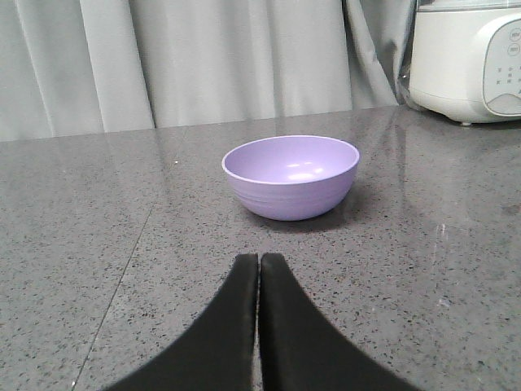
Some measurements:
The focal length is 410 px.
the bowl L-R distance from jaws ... 4 cm right.
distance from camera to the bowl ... 45 cm.
